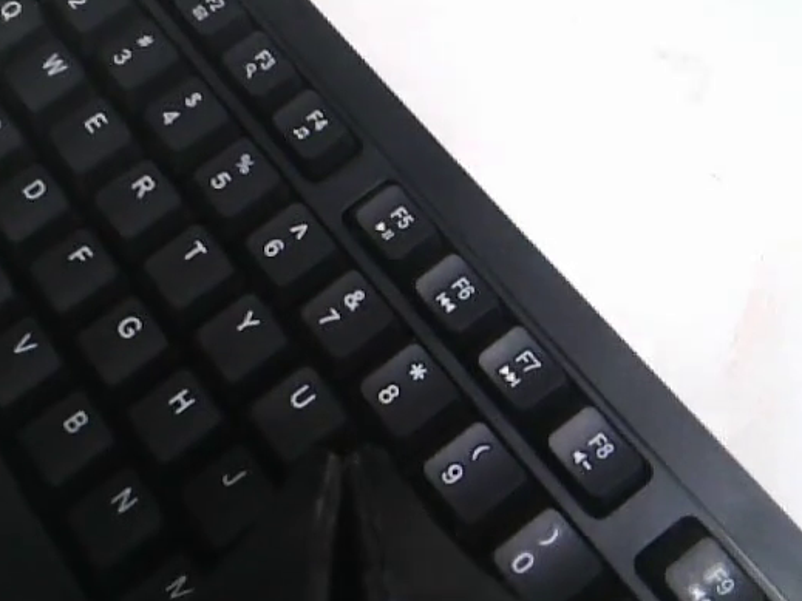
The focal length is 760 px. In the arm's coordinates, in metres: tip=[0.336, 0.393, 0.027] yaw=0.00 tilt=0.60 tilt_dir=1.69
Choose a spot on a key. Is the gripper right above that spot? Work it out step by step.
Key: pixel (546, 563)
Spot straight below the gripper: (345, 543)
Error right in the image ≈ 0.034 m
Error up in the image ≈ -0.003 m
Image right, in the arm's axes = (cos(yaw), sin(yaw)) = (cos(0.00), sin(0.00)) = (1.000, 0.000)
Image up, in the arm's axes = (-sin(yaw), cos(yaw)) = (0.000, 1.000)
Move = error right × image right + error up × image up = 0.034 × (1.000, 0.000) + (-0.003) × (0.000, 1.000) = (0.034, -0.003) m
Goal = tip + move = (0.336, 0.393) + (0.034, -0.003) = (0.370, 0.390) m
Length of the move = √(0.034² + (-0.003)²) = 0.034 m
Lined up (within 0.02 m)? 0.034 ≥ 0.02, so no
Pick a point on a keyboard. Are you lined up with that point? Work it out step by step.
Keyboard: pixel (163, 255)
Spot straight below the gripper: (345, 543)
Error right in the image ≈ -0.038 m
Error up in the image ≈ 0.055 m
Image right, in the arm's axes = (cos(yaw), sin(yaw)) = (cos(0.00), sin(0.00)) = (1.000, 0.000)
Image up, in the arm's axes = (-sin(yaw), cos(yaw)) = (0.000, 1.000)
Move = error right × image right + error up × image up = -0.038 × (1.000, 0.000) + 0.055 × (0.000, 1.000) = (-0.038, 0.055) m
Goal = tip + move = (0.336, 0.393) + (-0.038, 0.055) = (0.298, 0.448) m
Length of the move = √((-0.038)² + 0.055²) = 0.067 m
Lined up (within 0.02 m)? 0.067 ≥ 0.02, so no
